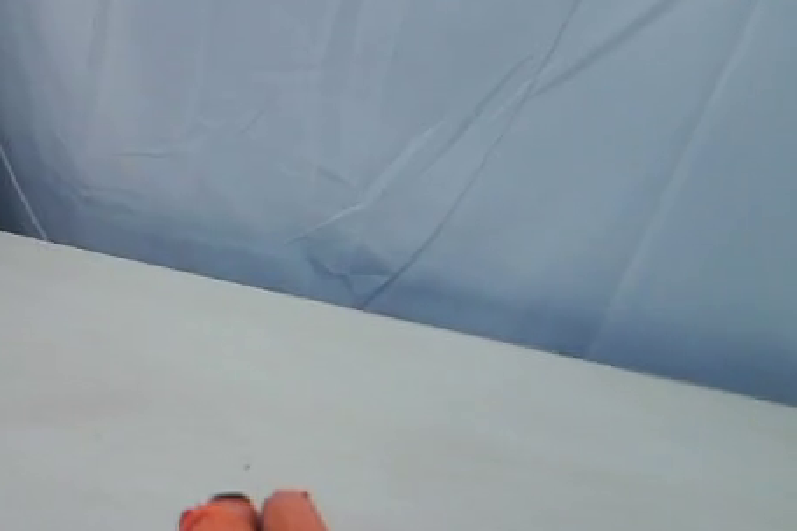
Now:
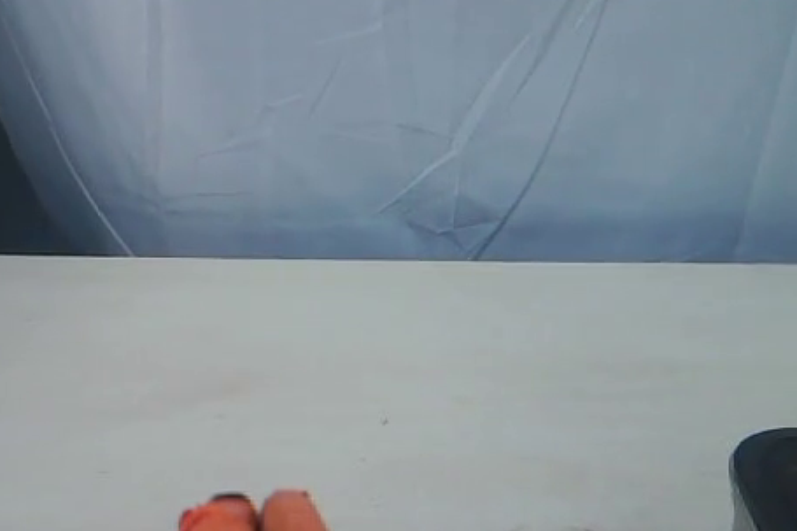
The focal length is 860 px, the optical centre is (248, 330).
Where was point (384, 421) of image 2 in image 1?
[246, 466]
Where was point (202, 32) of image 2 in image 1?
[151, 38]
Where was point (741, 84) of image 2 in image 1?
[624, 204]
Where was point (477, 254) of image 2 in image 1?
[364, 303]
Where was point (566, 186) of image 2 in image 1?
[456, 258]
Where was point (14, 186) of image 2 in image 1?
out of view
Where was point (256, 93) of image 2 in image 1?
[192, 109]
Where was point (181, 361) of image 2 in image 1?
[68, 367]
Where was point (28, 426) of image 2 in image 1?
out of view
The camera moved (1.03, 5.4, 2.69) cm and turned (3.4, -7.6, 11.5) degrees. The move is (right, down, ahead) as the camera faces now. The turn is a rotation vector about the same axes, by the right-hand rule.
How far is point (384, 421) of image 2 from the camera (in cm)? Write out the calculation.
In image 1: (246, 466)
Lens distortion: small
With the camera's turn undone = (246, 466) rotated by (-3.4, 7.6, -11.5) degrees = (394, 506)
Shift in y = 506 − 421 = 85 px
Pixels from centre = 506 − 330 = 176 px
Depth = (focal length × move down − pixels from centre × move ahead) ÷ shift = (860 × 5.4 − 176 × 2.69) ÷ 85 = (4644 − 473.44) ÷ 85 = 4170.56 ÷ 85 = 49.1 cm
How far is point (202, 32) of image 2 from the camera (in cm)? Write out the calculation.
In image 1: (151, 38)
Lens distortion: small
With the camera's turn undone = (151, 38) rotated by (-3.4, 7.6, -11.5) degrees = (216, 109)
Shift in y = 109 − 32 = 77 px
Pixels from centre = 109 − 330 = -221 px
Depth = (focal length × move down − pixels from centre × move ahead) ÷ shift = (860 × 5.4 − (-221) × 2.69) ÷ 77 = (4644 − (-594.49)) ÷ 77 = 5238.49 ÷ 77 = 68.0 cm
